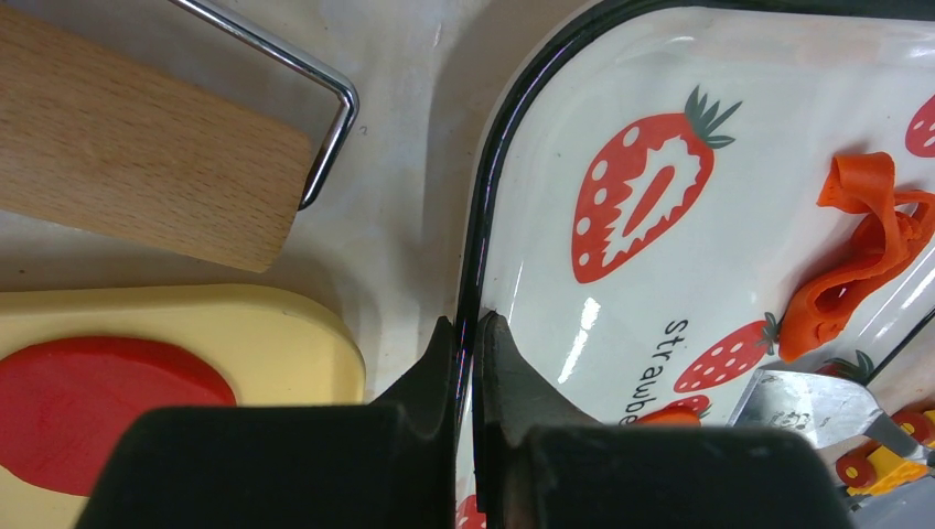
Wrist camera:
Operator: Cutting away the image from the top down, is the wooden roller gone before the red disc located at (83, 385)?
Robot: Yes.
Operator: As a diptych made by cutting this image in two, which panel shows the red disc, left or right?
Robot: Left.
Operator: If you read the image row by row starting at the top edge, which of the wooden roller or the red disc comes up first?
Robot: The wooden roller.
Operator: Suppose you trimmed away the left half of the picture. Would most of the red disc remain?
Robot: No.
Operator: If the camera were focused on the wooden roller, would switching to the red disc mean focusing nearer?
Robot: No.
Operator: Nudging the wooden roller sideways with fingers on its left side in the camera's view: toward the gripper or away from the gripper?
Robot: Toward the gripper.
